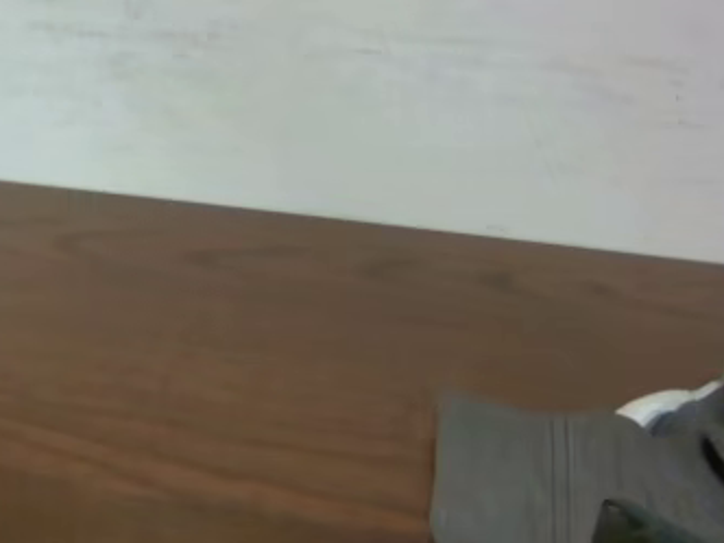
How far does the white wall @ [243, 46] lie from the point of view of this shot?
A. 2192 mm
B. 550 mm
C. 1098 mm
B.
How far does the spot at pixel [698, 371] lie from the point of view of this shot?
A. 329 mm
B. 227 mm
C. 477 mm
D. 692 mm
C.
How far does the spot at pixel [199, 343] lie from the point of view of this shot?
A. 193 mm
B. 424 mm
B.
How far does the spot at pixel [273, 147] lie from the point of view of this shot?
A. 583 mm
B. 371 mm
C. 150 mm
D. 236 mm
A.
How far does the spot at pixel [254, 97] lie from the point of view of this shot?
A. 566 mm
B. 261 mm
A.
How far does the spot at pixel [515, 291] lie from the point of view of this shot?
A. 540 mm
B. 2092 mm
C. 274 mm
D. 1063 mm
A.
